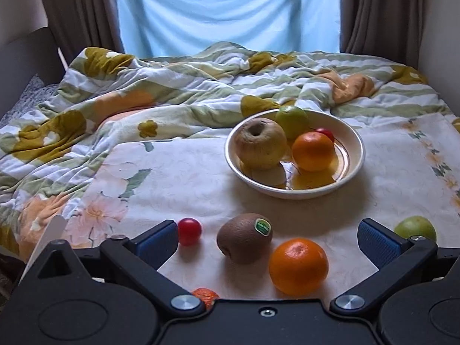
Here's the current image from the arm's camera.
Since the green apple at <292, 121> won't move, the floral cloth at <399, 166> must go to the left in the image to meet it.
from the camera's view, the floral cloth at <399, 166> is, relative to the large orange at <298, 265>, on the right.
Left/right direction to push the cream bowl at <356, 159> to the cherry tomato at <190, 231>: left.
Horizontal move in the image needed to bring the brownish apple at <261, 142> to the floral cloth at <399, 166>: right.
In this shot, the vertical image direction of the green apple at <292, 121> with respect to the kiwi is up.
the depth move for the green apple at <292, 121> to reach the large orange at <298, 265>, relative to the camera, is closer
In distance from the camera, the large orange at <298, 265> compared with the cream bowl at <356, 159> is closer.
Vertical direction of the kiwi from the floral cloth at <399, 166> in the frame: down
